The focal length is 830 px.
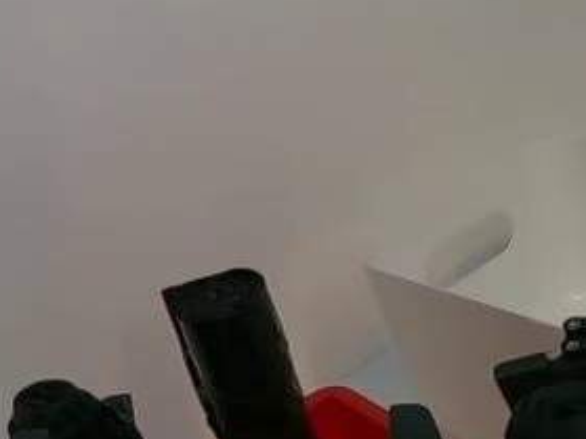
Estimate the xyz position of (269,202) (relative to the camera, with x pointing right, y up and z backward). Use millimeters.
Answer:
(-16, 11, -543)

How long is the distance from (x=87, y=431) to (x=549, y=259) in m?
0.368

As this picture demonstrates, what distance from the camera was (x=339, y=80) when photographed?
559 mm

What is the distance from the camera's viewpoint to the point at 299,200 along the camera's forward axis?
0.556 m

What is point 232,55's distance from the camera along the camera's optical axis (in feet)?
1.671

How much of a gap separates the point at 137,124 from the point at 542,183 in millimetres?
277

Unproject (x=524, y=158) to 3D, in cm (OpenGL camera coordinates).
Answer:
(15.2, 4.1, -57.3)

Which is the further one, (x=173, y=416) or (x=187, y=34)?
(x=173, y=416)

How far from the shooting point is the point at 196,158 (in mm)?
507

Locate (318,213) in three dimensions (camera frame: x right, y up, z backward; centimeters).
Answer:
(1.5, 0.5, -56.6)

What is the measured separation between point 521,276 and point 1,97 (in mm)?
360

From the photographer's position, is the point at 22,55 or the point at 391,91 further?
the point at 391,91

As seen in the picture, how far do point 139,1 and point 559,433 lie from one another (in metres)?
0.336

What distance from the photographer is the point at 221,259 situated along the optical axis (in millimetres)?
528

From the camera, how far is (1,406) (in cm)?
45.8

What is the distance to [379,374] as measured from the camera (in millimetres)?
594

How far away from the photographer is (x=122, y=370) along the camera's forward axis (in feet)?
1.637

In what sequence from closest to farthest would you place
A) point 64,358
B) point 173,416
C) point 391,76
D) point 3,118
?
1. point 3,118
2. point 64,358
3. point 173,416
4. point 391,76

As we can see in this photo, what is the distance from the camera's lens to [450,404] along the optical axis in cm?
48.1

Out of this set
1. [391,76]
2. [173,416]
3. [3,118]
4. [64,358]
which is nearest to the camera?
[3,118]

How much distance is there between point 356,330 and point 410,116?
0.156 meters

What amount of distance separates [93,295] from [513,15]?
381mm

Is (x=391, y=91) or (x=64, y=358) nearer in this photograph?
(x=64, y=358)
